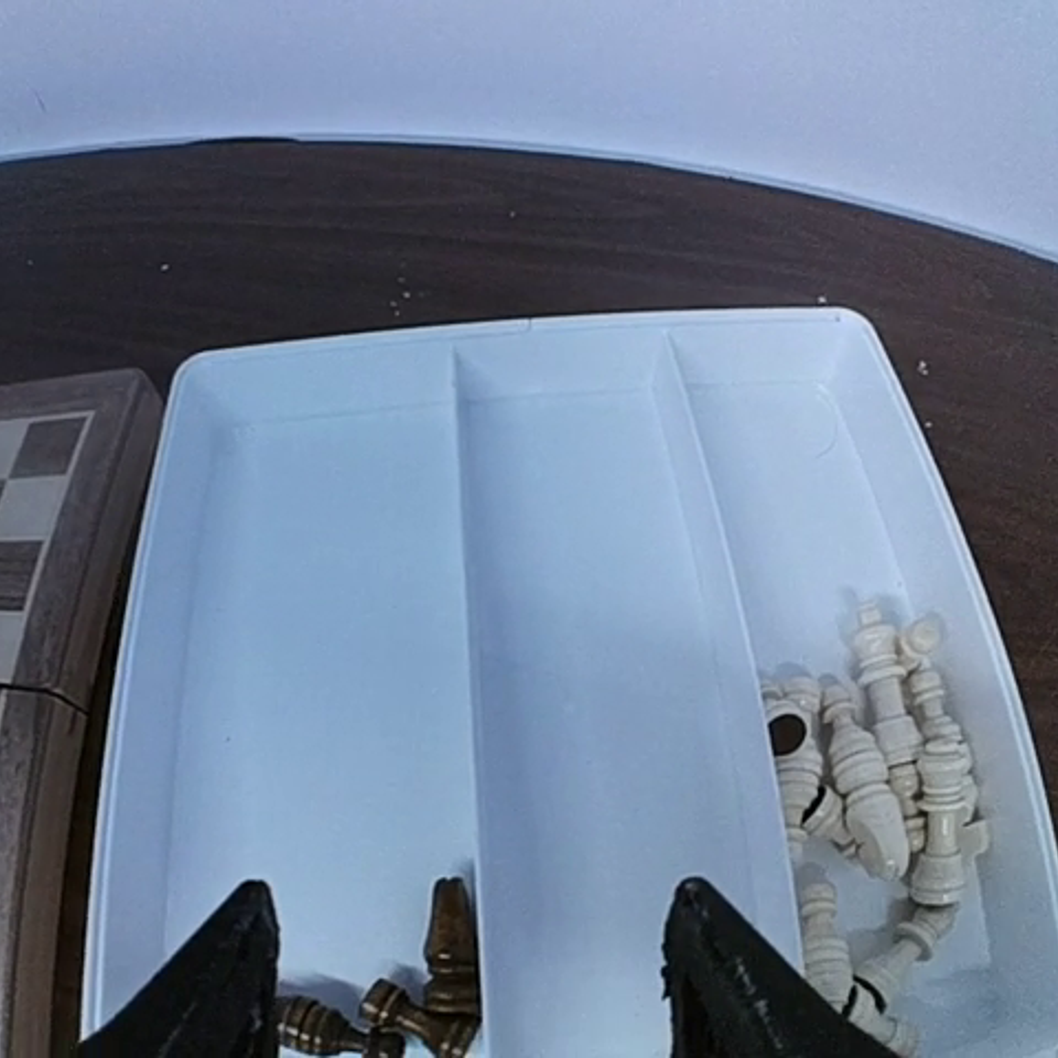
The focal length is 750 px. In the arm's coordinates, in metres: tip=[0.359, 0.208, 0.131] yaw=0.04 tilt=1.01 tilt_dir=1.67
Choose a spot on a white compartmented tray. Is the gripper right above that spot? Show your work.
White compartmented tray: at (490, 633)
Where the gripper would land: (509, 947)
Gap right in the image: about -0.004 m
Gap up in the image: about 0.100 m
Image right, in the arm's axes = (cos(yaw), sin(yaw)) = (cos(0.04), sin(0.04)) = (0.999, 0.040)
Image up, in the arm's axes = (-sin(yaw), cos(yaw)) = (-0.040, 0.999)
Move = gap right * image right + gap up * image up = -0.004 * (0.999, 0.040) + 0.100 * (-0.040, 0.999) = (-0.008, 0.100) m
Goal = tip + move = (0.359, 0.208) + (-0.008, 0.100) = (0.351, 0.308) m
Distance to move = sqrt((-0.008)^2 + 0.100^2) = 0.100 m
Lined up (within 0.02 m)? 0.100 >= 0.02, so no
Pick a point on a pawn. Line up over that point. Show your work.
Pawn: at (389, 1008)
Where the gripper would land: (509, 947)
Gap right in the image: about -0.033 m
Gap up in the image: about -0.018 m
Image right, in the arm's axes = (cos(yaw), sin(yaw)) = (cos(0.04), sin(0.04)) = (0.999, 0.040)
Image up, in the arm's axes = (-sin(yaw), cos(yaw)) = (-0.040, 0.999)
Move = gap right * image right + gap up * image up = -0.033 * (0.999, 0.040) + (-0.018) * (-0.040, 0.999) = (-0.032, -0.019) m
Goal = tip + move = (0.359, 0.208) + (-0.032, -0.019) = (0.327, 0.189) m
Distance to move = sqrt((-0.032)^2 + (-0.019)^2) = 0.037 m
Lined up before the move (within 0.02 m)? 0.037 >= 0.02, so no
